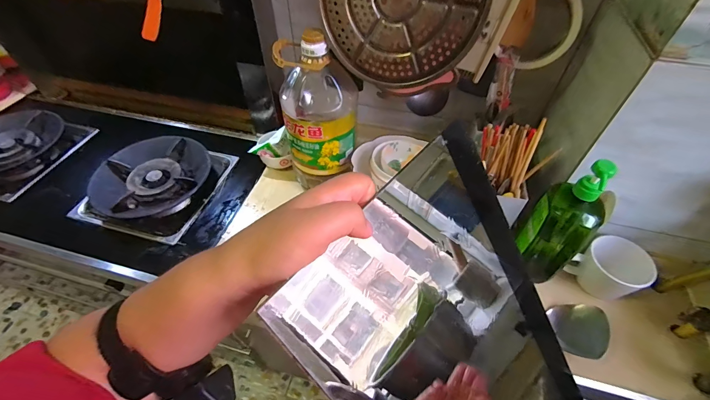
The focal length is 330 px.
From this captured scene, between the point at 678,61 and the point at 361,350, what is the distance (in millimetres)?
738

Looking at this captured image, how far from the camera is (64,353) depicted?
252 millimetres

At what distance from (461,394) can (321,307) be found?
0.447 m

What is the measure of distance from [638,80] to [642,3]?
0.120 m

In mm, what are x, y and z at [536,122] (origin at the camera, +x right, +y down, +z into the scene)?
(413, -176, 741)

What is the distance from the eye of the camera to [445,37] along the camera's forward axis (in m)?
0.499

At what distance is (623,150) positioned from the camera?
494mm

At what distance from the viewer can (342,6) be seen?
53.1 centimetres

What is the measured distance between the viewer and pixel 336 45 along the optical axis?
1.855 ft

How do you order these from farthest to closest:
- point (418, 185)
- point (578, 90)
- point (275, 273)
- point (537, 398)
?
point (418, 185), point (537, 398), point (578, 90), point (275, 273)

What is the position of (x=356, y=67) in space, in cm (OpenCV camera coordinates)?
(0.2, -23.3, 57.5)

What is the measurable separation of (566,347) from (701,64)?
1.446 feet

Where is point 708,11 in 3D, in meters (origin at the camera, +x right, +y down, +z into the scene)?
(0.388, -0.207, 0.357)

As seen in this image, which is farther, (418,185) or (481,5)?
(418,185)

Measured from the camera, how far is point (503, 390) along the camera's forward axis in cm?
70.5

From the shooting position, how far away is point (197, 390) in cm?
26.2

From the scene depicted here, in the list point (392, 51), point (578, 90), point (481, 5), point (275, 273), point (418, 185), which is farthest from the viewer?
point (418, 185)

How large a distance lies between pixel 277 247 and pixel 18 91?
4.712 ft

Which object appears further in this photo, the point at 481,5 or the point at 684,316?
the point at 684,316

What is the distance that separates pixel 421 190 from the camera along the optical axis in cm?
91.6

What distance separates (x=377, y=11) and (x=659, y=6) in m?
0.370

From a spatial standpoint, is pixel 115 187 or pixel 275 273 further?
pixel 115 187

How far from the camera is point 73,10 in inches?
36.43
